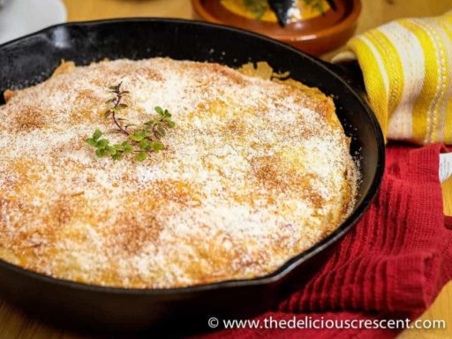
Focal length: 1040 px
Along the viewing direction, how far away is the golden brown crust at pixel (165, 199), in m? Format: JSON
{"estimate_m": 0.627}
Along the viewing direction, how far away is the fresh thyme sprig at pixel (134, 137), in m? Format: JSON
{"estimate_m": 0.661}
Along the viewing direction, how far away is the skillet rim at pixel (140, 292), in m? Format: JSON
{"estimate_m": 0.547}
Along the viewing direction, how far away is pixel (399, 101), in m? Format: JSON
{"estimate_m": 0.765}
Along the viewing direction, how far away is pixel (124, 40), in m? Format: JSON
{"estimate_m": 0.803}
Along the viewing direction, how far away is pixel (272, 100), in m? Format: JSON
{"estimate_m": 0.734}
